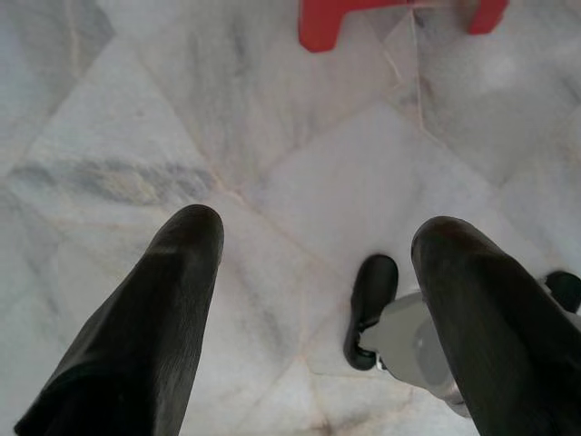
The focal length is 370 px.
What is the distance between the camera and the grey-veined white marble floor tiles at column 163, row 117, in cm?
66
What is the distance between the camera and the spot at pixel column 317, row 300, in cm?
64
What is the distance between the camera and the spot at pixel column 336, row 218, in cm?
64
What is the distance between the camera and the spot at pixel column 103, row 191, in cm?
67
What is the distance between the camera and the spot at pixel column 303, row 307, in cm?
65
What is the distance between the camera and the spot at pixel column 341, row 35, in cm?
64
